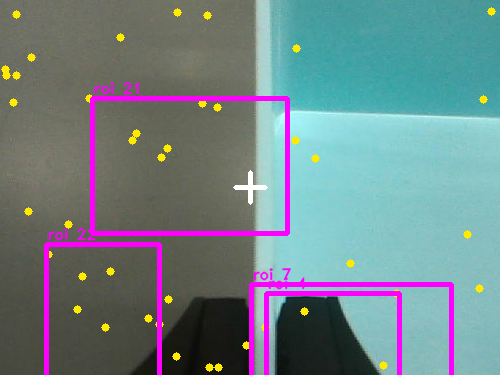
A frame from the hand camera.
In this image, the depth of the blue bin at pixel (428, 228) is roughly 26.0 cm.
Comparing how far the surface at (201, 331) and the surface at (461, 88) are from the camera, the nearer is the surface at (201, 331).
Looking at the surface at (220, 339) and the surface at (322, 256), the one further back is the surface at (322, 256).
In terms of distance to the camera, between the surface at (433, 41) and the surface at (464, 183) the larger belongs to the surface at (464, 183).
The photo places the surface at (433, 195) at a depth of 29.6 cm.
